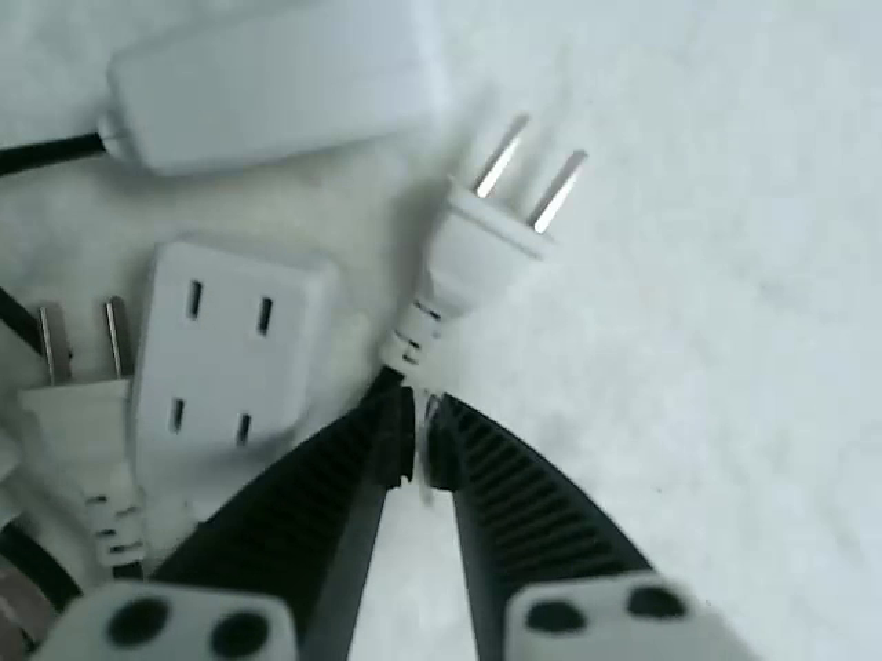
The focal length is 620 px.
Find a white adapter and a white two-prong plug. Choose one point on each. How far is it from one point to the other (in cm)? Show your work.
White adapter: pixel (240, 320), depth ~ 11.1 cm
White two-prong plug: pixel (483, 247), depth ~ 11.4 cm
Gap across the image ~ 4.5 cm
Depth gap = 11.4 - 11.1 = 0.3 cm
Distance = sqrt(gap across the image**2 + depth gap**2) = sqrt(4.5**2 + 0.3**2) = 4.5 cm
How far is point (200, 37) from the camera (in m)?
0.089
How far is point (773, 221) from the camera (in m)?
0.122
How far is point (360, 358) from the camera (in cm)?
12.8
